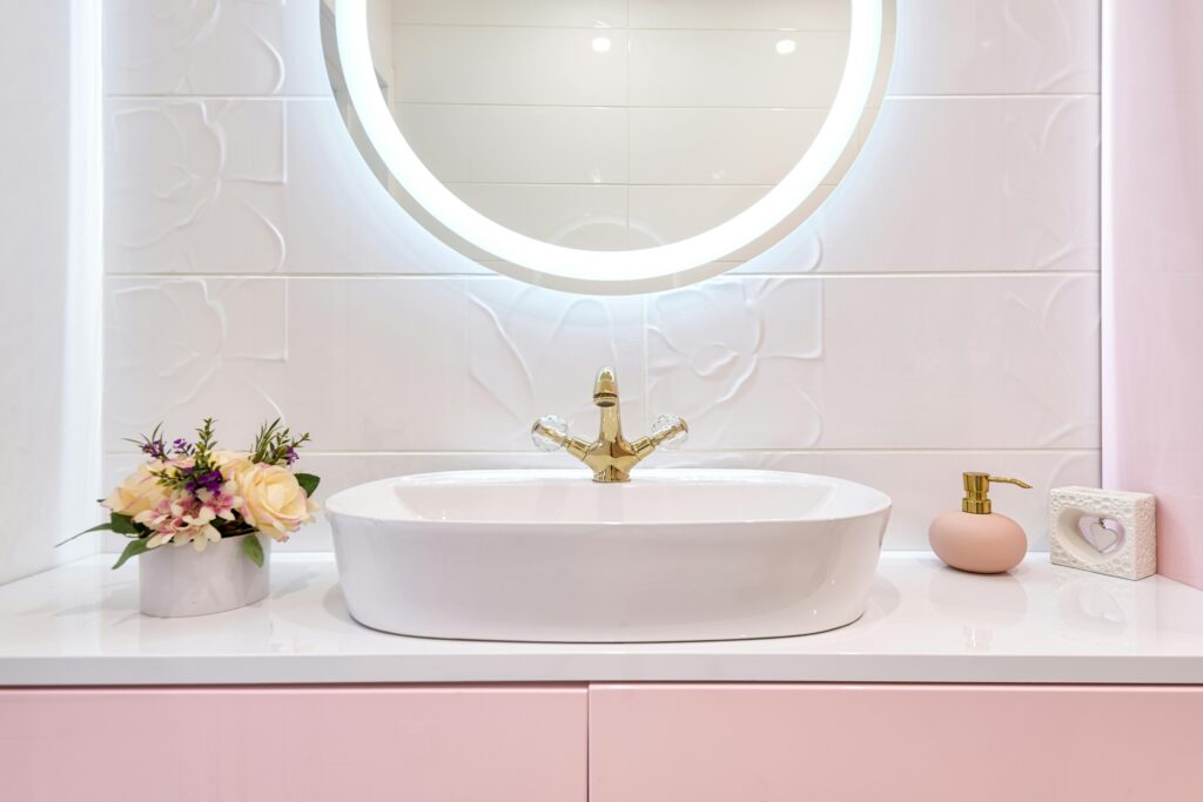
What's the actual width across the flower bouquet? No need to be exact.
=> 25 centimeters
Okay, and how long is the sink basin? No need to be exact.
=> 51 centimeters
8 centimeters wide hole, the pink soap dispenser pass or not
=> no
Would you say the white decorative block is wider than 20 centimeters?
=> no
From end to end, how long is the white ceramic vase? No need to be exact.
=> 14 centimeters
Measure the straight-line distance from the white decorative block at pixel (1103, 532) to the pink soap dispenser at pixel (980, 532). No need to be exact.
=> 22 centimeters
